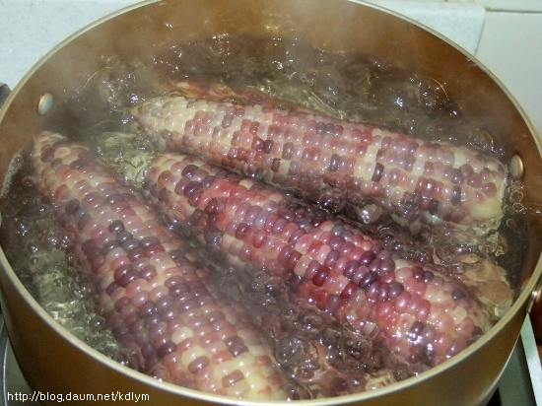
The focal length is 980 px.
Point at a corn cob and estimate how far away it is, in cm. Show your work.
Position in the image: (333, 161)
Edge pixels: (132, 113), (499, 199)
Apparent size = √((499 − 132)² + (199 − 113)²) = 377 px
True size ≈ 17.0 cm
Distance = focal length × true size / apparent size = 980 × 17.0 / 377 = 44.2 cm
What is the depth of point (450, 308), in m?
0.391
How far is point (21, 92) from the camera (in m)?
0.413
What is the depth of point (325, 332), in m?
0.404
